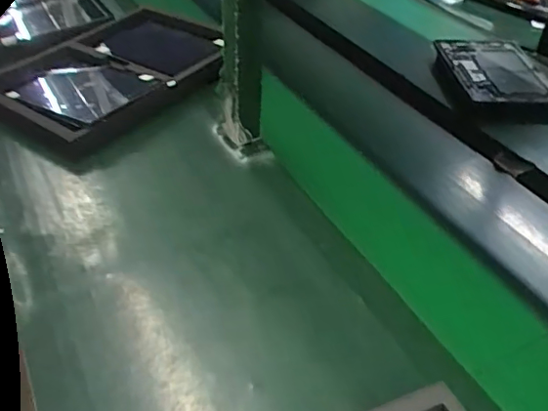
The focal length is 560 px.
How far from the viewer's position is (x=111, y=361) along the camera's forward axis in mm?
533

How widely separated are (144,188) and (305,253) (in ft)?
0.716

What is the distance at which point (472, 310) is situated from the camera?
654 mm

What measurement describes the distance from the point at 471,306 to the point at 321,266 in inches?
7.13

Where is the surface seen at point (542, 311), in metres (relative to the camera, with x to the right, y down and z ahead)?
(0.295, 0.117, 0.616)

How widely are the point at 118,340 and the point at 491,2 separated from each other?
108.9cm

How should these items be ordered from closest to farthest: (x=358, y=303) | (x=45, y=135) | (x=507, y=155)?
(x=358, y=303), (x=45, y=135), (x=507, y=155)

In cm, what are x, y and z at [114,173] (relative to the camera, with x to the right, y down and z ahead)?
(-20.4, -4.1, 71.6)

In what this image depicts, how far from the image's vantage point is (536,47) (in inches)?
43.04

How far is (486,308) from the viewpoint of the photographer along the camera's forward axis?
0.638 m

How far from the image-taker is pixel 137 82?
0.801 m

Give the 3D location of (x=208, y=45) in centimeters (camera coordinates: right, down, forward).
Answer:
(-10.5, -25.6, 90.1)

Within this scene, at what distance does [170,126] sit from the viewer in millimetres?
782

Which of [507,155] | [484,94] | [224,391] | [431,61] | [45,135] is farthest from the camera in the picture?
[431,61]

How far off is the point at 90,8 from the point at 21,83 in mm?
264

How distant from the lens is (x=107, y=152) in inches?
28.72

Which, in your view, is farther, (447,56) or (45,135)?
(447,56)

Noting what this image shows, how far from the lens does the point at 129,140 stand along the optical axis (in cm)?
74.7

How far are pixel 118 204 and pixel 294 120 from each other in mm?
309

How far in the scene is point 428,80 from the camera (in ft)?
3.182

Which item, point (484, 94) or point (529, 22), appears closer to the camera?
point (484, 94)

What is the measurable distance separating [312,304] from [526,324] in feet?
0.759

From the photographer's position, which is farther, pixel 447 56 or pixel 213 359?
pixel 447 56
